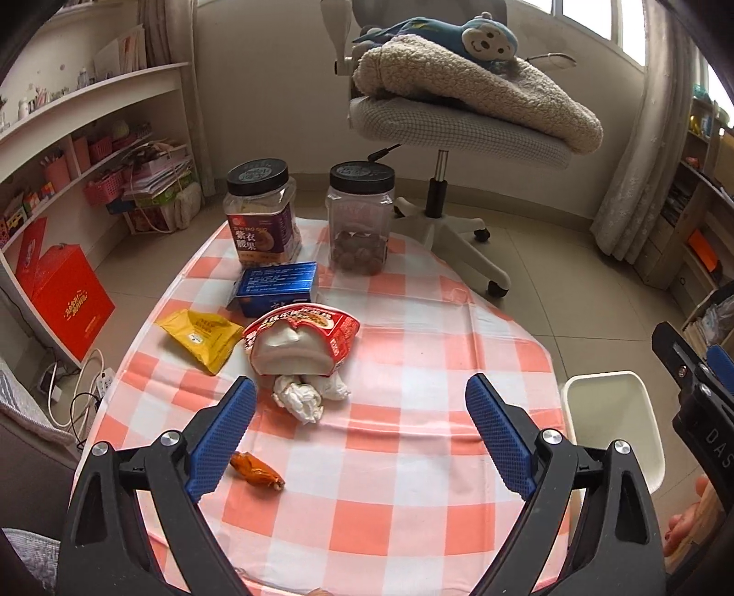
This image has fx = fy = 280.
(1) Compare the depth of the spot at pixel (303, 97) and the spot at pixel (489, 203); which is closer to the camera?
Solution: the spot at pixel (303, 97)
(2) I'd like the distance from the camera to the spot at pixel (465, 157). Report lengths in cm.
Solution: around 107.2 centimetres
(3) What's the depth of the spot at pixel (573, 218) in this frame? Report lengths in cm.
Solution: around 113.8 centimetres
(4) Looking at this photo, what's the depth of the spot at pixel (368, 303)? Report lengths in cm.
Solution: around 40.6 centimetres
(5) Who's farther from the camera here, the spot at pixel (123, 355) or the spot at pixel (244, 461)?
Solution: the spot at pixel (123, 355)
